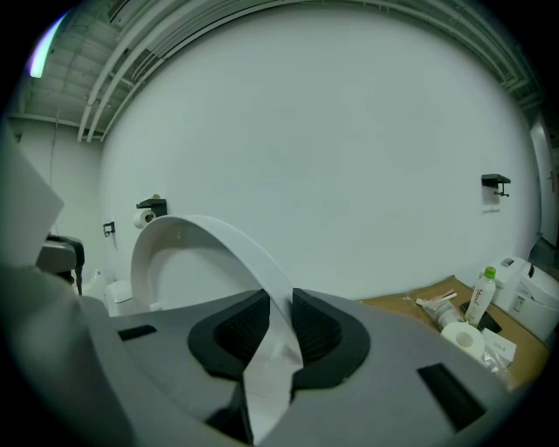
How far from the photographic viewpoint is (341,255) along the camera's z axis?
15.29 inches

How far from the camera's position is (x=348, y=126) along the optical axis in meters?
0.336

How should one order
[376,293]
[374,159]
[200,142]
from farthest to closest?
[200,142] > [376,293] > [374,159]

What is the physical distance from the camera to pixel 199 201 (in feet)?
1.556

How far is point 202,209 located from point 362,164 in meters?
0.590

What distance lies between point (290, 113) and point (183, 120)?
535 millimetres

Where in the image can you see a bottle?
(479, 296)

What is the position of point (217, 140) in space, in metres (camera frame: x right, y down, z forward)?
(-0.248, -0.326, 0.431)

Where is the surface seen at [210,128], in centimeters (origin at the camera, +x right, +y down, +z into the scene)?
(-29.1, -39.5, 43.1)

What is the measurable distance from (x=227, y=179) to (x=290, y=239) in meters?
0.305

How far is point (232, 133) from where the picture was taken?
0.414m

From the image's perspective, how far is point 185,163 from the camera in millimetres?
472

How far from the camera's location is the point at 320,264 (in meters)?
0.406

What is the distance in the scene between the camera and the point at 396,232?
1.128ft

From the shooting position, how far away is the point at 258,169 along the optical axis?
41.1cm

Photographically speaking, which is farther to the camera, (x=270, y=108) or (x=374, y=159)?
(x=270, y=108)

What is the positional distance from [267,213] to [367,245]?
33.4 cm

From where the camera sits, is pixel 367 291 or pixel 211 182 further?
pixel 211 182
